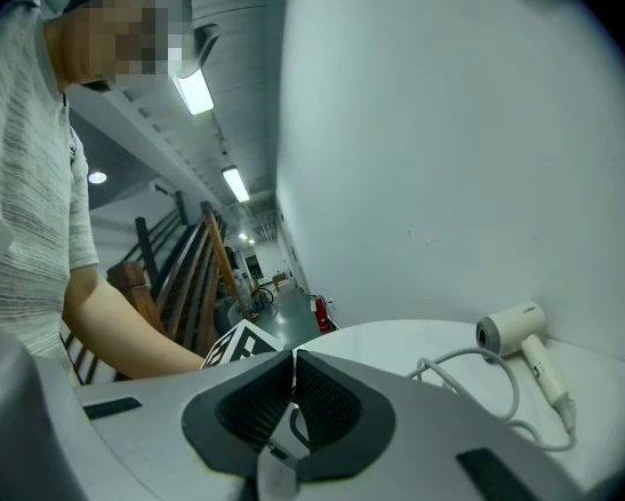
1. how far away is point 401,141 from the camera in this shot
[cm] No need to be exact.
39 cm
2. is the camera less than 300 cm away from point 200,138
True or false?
True
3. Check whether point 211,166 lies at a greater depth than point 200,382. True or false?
True
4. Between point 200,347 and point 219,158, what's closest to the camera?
Point 200,347
